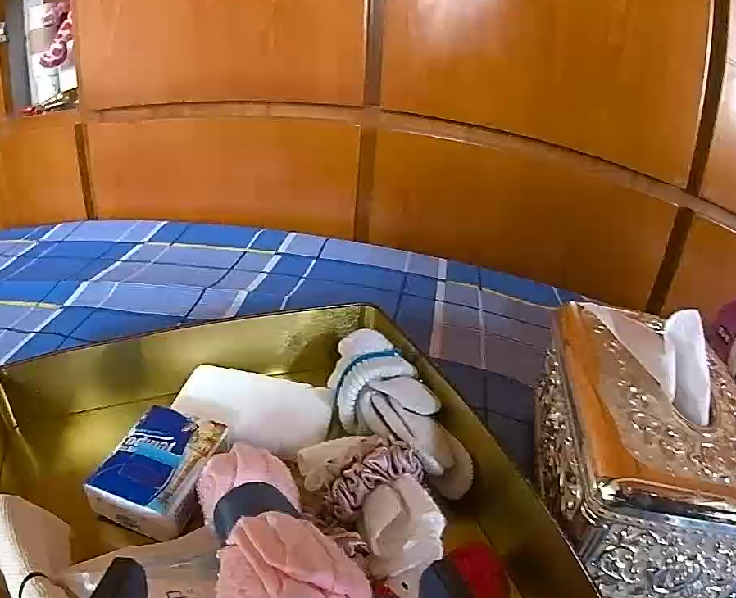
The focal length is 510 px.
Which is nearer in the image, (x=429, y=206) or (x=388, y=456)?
(x=388, y=456)

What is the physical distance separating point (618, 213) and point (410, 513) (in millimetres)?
479

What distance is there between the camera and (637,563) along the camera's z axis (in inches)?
7.10

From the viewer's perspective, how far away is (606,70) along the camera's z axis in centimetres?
47.4

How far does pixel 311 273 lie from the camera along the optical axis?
1.675ft

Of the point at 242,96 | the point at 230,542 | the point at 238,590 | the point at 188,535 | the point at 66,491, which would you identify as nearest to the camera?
the point at 238,590

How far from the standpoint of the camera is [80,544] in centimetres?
20.9

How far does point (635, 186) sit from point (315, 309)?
41.9 centimetres

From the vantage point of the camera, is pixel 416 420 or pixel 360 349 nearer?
pixel 416 420

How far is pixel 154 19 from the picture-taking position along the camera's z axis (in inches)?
20.48

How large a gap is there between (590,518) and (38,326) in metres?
0.46

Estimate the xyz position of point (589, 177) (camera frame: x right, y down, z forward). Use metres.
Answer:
(0.254, -0.151, 0.530)

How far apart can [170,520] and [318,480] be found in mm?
75

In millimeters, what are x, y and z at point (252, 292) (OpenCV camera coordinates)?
(-105, -8, 457)

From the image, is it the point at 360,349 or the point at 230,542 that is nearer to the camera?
the point at 230,542

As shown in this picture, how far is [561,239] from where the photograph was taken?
0.57m

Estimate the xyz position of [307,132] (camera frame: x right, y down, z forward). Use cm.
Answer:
(-6.2, -19.8, 56.7)

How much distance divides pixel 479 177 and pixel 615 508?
443 mm

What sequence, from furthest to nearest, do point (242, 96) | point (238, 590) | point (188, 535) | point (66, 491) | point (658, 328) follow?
point (242, 96) > point (658, 328) > point (66, 491) > point (188, 535) > point (238, 590)

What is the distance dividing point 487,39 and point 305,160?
256 mm

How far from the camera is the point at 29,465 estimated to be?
9.98 inches

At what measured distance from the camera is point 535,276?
59.4 cm

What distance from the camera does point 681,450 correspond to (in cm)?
18.4
